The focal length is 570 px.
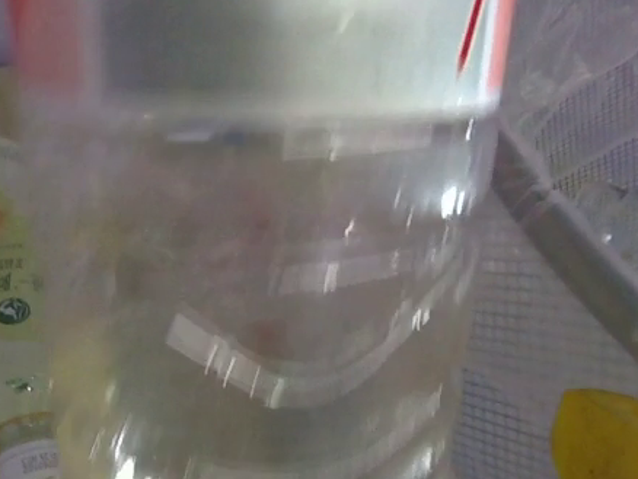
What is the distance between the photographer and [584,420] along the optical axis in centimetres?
9.2

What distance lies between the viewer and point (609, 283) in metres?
0.124

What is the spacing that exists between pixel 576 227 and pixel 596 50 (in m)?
0.188

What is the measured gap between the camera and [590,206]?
1.091 ft

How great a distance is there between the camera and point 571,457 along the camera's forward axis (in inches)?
3.80

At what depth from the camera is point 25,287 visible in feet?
0.993

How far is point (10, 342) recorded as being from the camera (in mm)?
281

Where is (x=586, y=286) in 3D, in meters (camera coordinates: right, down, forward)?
(0.056, 0.010, 0.128)

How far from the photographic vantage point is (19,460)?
0.267 m

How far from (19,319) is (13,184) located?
0.098 m

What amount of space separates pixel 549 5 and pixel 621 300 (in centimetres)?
18.2

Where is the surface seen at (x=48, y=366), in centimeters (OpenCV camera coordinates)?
(-13.9, 6.6, 28.6)

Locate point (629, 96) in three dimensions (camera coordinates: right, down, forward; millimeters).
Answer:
(156, -72, 299)

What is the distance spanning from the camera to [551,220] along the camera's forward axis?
0.450 feet

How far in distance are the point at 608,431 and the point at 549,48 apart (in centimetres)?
23.0

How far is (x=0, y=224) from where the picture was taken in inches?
12.61
